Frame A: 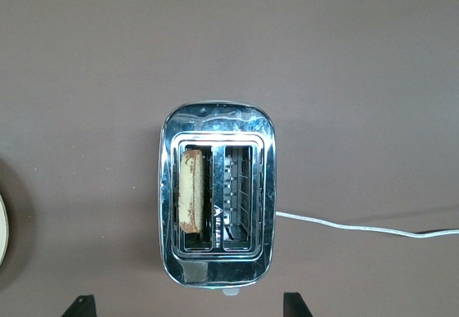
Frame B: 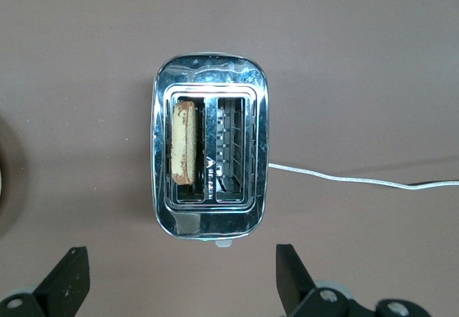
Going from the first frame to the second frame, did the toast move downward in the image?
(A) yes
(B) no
B
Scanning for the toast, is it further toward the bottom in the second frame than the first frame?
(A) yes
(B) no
B
